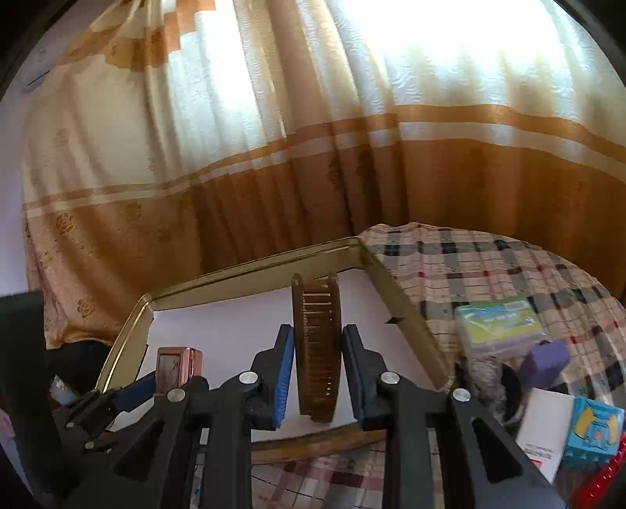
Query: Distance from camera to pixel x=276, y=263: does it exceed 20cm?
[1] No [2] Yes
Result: 2
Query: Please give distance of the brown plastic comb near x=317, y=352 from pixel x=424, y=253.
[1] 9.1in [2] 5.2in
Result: 1
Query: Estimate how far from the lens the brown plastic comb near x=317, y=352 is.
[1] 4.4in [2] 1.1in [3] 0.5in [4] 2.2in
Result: 1
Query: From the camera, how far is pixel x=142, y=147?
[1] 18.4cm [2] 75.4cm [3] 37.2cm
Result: 2
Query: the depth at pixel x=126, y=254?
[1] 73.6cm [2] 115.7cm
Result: 1
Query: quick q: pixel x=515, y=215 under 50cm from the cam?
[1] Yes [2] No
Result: 1
